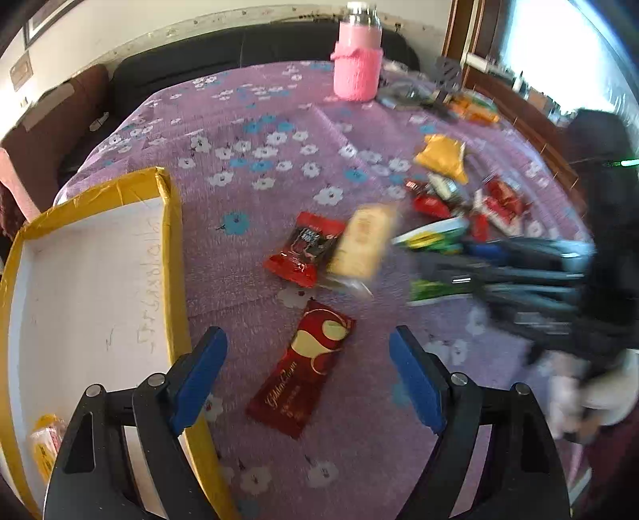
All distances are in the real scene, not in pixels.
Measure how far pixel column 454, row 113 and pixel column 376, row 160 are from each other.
32.3 cm

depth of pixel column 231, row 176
23.0 cm

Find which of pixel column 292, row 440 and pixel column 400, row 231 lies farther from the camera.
pixel column 400, row 231

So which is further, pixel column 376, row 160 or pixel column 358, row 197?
pixel column 376, row 160

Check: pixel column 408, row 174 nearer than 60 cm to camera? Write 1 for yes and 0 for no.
1

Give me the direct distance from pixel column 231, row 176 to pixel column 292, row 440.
23.2 cm

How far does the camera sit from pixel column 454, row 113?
37.3 cm

